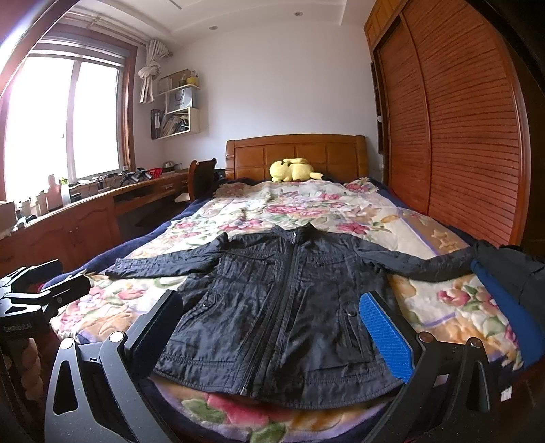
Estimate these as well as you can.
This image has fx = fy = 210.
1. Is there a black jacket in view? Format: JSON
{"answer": true}
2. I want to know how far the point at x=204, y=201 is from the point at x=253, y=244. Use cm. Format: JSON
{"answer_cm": 95.8}
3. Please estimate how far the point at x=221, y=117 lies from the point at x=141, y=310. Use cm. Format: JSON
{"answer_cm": 220.7}
